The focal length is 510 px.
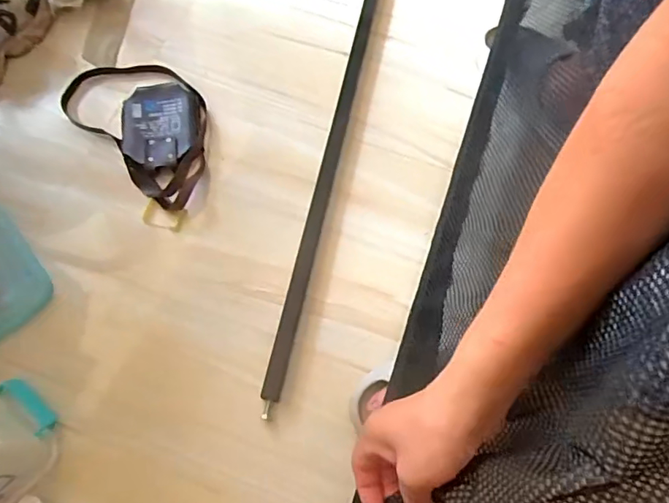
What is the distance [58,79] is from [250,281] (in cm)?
46.6

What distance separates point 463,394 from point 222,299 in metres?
0.378

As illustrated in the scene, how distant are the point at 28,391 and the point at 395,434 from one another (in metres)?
0.433

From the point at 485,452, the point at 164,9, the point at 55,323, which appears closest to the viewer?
the point at 485,452

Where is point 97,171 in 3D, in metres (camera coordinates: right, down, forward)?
(-0.319, -0.108, 0.691)

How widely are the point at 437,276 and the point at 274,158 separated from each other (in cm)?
29.0

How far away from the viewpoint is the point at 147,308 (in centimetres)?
60.8

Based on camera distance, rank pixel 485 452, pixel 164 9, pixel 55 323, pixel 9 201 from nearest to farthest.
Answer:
pixel 485 452 < pixel 55 323 < pixel 9 201 < pixel 164 9

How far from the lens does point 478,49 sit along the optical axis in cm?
76.9

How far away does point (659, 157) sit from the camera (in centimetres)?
23.2

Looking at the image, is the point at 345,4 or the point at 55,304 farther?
the point at 345,4

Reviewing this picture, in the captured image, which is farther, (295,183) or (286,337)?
(295,183)

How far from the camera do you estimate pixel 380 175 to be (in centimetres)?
68.6

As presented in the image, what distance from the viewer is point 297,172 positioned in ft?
2.261

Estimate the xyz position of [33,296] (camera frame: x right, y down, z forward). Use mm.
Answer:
(-354, 53, 605)

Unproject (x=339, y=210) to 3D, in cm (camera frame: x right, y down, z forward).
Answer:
(0.7, -5.3, 66.5)

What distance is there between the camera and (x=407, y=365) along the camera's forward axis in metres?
0.504

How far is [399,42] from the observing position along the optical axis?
0.789 m

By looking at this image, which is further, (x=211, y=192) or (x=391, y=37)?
(x=391, y=37)

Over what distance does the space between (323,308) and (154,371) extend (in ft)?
0.670

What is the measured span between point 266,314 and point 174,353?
0.113 meters

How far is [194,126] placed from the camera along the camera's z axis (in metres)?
0.687

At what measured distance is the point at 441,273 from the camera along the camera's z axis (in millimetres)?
536
